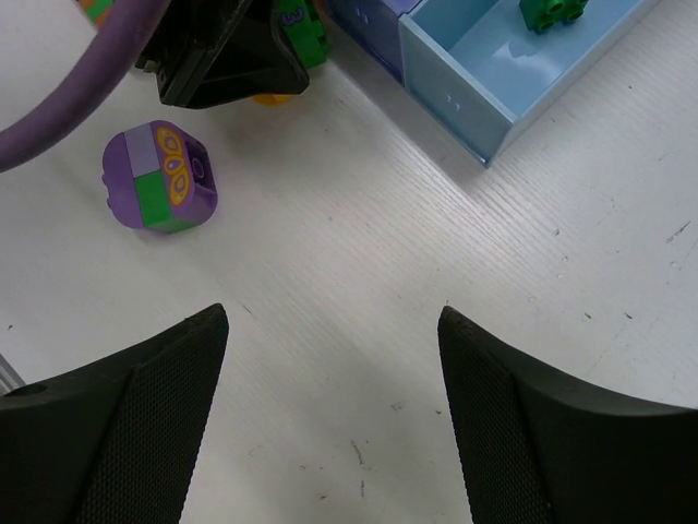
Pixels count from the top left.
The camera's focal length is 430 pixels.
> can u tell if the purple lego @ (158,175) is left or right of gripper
Left
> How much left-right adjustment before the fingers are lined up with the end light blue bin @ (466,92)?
Right: 0.061 meters
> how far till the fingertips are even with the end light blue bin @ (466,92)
0.112 meters
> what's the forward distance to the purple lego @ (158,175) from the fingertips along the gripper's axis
0.128 meters
